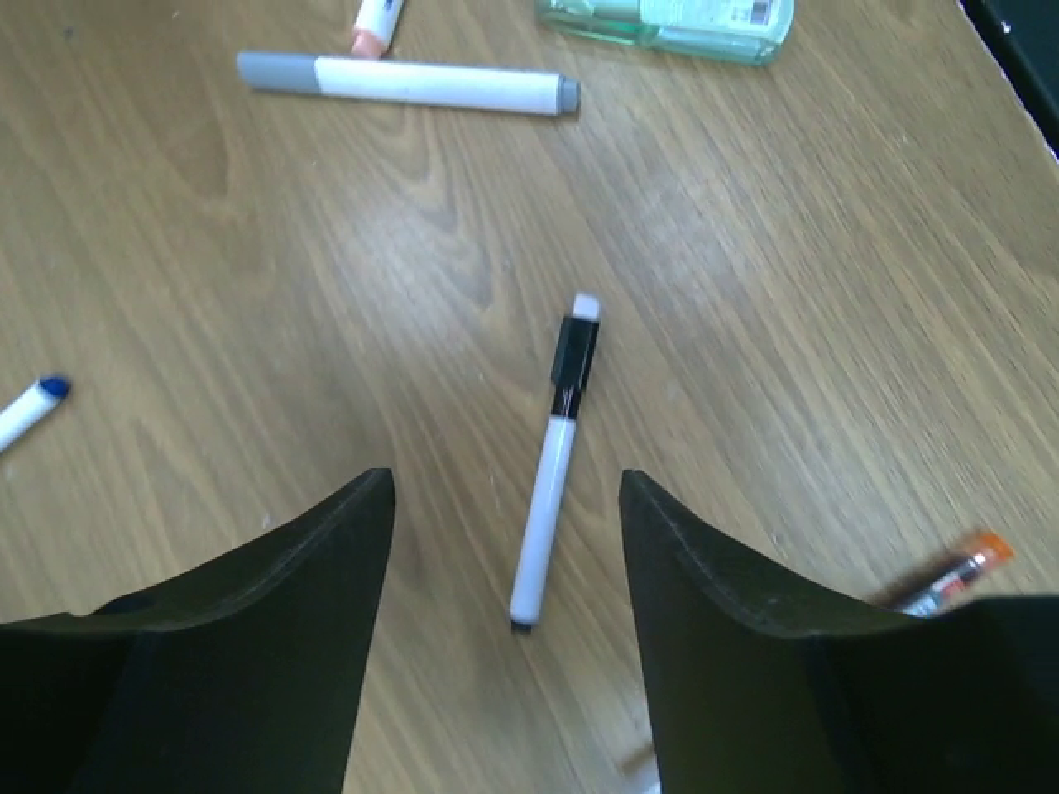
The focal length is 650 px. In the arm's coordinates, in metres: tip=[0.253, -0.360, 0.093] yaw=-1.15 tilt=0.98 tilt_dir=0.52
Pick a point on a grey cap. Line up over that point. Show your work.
Grey cap: pixel (267, 70)
Spot straight below the gripper: (544, 481)
Gap right in the image ≈ -0.099 m
Gap up in the image ≈ 0.147 m
Image right, in the arm's axes = (cos(yaw), sin(yaw)) = (cos(-1.15), sin(-1.15)) = (0.408, -0.913)
Image up, in the arm's axes = (-sin(yaw), cos(yaw)) = (0.913, 0.408)
Move = gap right × image right + gap up × image up = -0.099 × (0.408, -0.913) + 0.147 × (0.913, 0.408) = (0.094, 0.150) m
Target = tip + move = (0.253, -0.360) + (0.094, 0.150) = (0.347, -0.210) m
Distance to move = √(0.094² + 0.150²) = 0.177 m
Lined up before moving (within 0.02 m)? 0.177 ≥ 0.02, so no
